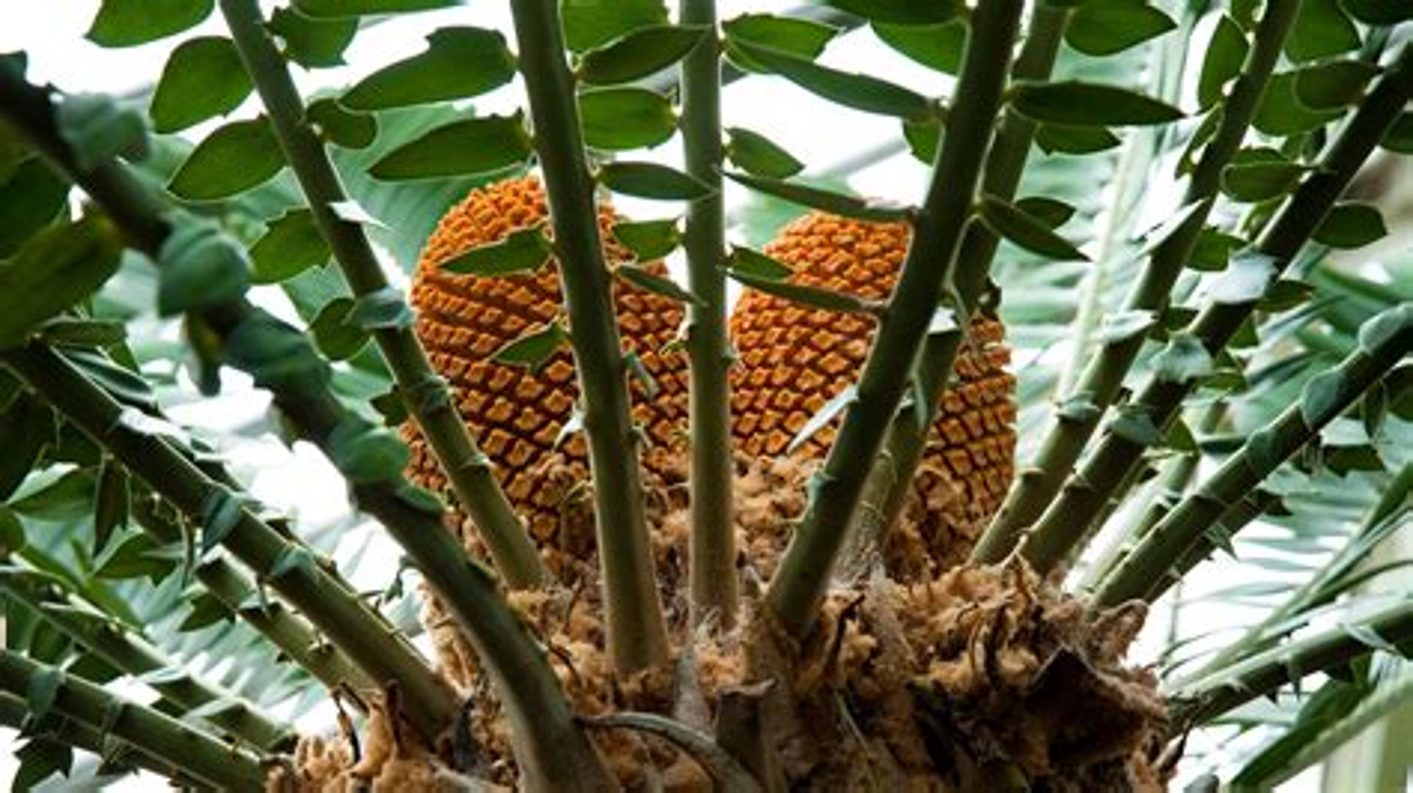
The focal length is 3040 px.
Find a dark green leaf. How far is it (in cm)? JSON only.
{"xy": [839, 81], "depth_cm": 227.2}
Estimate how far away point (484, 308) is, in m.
2.758
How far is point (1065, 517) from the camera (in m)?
2.661
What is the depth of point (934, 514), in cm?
278.7
